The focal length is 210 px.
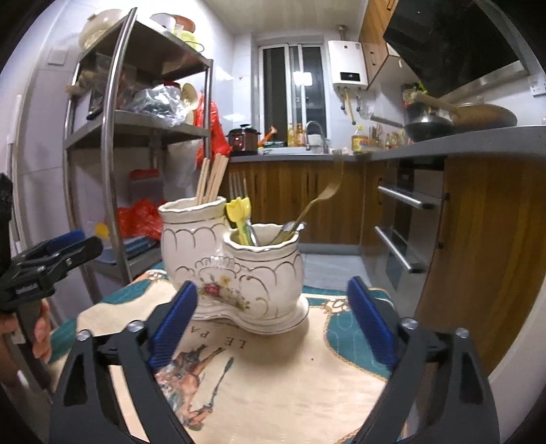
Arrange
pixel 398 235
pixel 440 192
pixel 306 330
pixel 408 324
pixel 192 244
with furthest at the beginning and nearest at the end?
pixel 398 235 > pixel 440 192 > pixel 306 330 > pixel 192 244 > pixel 408 324

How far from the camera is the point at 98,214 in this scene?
653 millimetres

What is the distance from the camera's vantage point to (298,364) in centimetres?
18.2

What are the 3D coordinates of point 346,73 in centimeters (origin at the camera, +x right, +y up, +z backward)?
(69.9, 145.1, -153.3)

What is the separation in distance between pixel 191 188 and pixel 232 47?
1.728 metres

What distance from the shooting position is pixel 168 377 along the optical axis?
0.500ft

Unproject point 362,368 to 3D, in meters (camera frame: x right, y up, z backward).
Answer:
(0.091, -0.145, -0.164)

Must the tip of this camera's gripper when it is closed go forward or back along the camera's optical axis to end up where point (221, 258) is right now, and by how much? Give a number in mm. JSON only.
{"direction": "forward", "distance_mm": 84}

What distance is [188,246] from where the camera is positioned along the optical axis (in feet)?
0.672

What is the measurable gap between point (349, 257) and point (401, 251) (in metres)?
0.874

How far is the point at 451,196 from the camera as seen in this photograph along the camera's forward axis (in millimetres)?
379

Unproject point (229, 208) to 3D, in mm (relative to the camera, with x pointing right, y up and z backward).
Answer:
(-52, 20, -243)

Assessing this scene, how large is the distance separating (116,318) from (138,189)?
2.435 ft

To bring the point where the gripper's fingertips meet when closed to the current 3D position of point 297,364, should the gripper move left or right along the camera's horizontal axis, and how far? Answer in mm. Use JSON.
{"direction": "right", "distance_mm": 24}

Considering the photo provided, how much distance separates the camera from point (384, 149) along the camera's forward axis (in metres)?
1.571

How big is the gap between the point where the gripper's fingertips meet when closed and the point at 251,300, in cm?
8.2

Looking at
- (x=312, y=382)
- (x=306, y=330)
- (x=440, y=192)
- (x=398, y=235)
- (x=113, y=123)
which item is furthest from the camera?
(x=398, y=235)

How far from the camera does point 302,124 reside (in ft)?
6.716

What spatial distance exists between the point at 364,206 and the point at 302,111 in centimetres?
126.8

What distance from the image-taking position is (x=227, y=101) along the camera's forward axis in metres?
1.784

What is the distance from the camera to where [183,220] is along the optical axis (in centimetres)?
20.2

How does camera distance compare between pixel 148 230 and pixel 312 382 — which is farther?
pixel 148 230

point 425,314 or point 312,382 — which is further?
point 425,314

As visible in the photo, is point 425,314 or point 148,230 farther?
point 148,230

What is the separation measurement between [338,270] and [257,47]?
251.2 centimetres

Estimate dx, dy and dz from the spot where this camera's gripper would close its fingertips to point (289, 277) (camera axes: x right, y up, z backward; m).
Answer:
(0.015, -0.014, -0.074)

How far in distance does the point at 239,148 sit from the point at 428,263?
5.198 feet
